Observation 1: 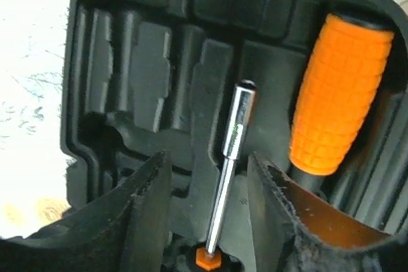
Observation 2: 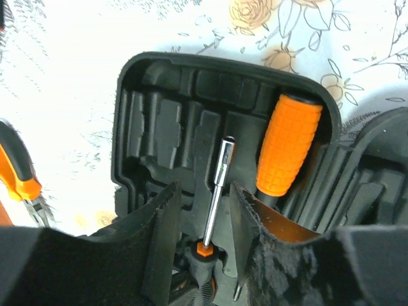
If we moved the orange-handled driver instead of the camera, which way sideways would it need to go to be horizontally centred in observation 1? Left.
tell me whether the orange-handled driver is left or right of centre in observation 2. Right.
